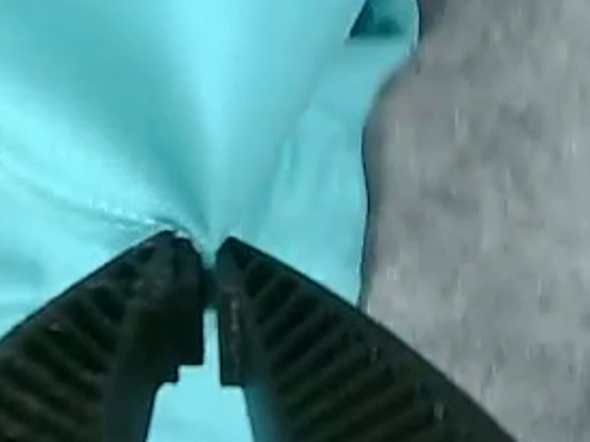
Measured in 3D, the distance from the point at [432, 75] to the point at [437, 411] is 14.7 centimetres.
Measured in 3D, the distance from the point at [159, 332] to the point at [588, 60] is 15.2 centimetres.
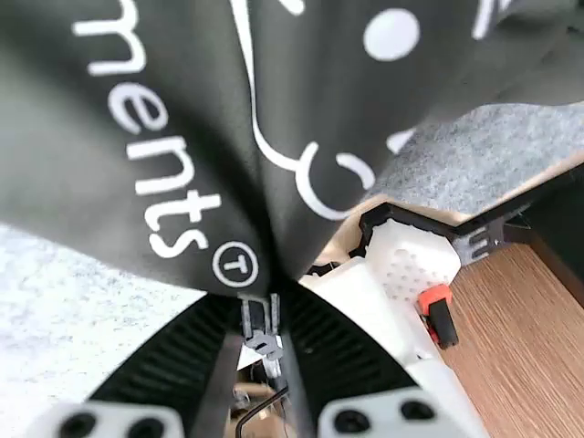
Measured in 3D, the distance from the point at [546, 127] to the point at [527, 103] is 2.8 centimetres.
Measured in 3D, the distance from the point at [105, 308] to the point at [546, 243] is 23.0 centimetres.
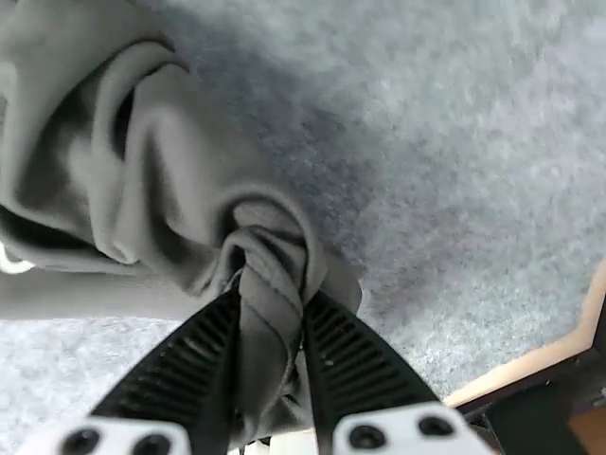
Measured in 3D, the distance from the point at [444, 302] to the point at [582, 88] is 11.4 centimetres.
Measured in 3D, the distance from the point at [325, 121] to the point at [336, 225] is 4.9 centimetres.
